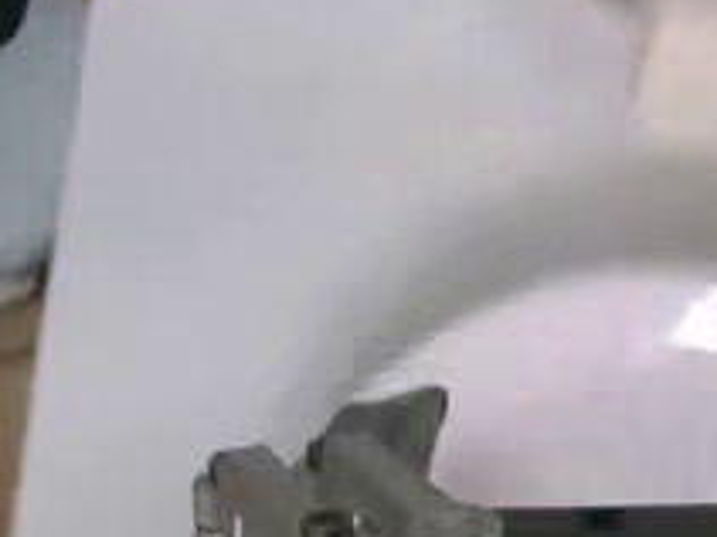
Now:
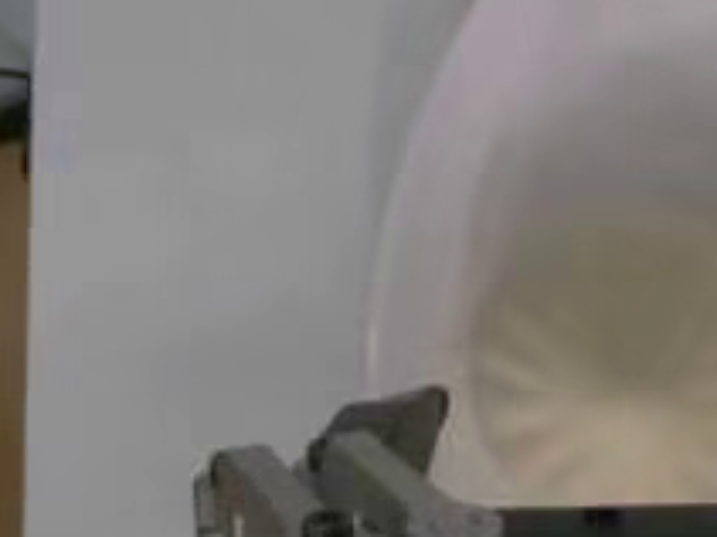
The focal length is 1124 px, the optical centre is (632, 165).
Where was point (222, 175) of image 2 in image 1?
[143, 530]
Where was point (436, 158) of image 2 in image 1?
out of view
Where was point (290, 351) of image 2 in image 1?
out of view
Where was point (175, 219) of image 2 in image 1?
out of view
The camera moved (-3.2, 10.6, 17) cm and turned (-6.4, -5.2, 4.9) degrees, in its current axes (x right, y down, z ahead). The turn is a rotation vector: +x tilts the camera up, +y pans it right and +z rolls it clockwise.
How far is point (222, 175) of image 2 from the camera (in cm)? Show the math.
Match in image 1: (143, 530)
Lens distortion: small
With the camera's turn undone = (143, 530) rotated by (6.4, 5.2, -4.9) degrees = (298, 419)
Parallax in y = 419 - 175 = 244 px
Pixels from centre = 419 - 165 = 254 px
Depth = (focal length · move down - pixels from centre · move ahead) / parallax = (1124 · 10.6 - 254 · 17) / 244 = (11914.4 - 4318) / 244 = 7596.4 / 244 = 31.1 cm
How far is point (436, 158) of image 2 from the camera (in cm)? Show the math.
Match in image 1: out of view, so can't triangulate
Depth by eye ≈ 27.9 cm
